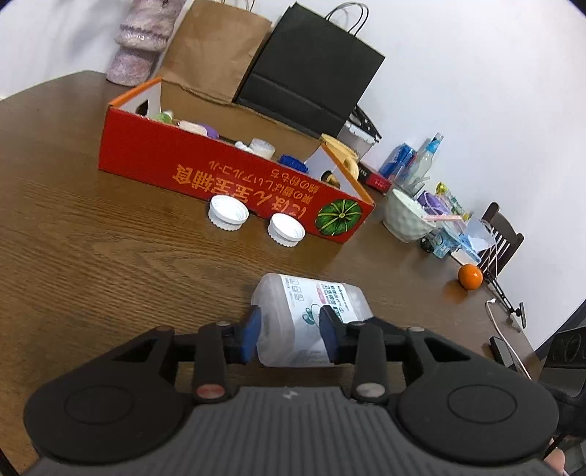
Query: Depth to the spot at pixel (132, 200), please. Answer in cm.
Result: 22.4 cm
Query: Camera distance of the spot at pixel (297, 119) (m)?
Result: 0.589 m
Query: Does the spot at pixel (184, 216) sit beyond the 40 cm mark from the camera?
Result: no
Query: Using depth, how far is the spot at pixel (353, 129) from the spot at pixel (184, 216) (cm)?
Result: 52.3 cm
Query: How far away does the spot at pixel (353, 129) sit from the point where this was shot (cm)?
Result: 62.4 cm
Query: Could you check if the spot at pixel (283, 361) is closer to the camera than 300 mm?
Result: yes
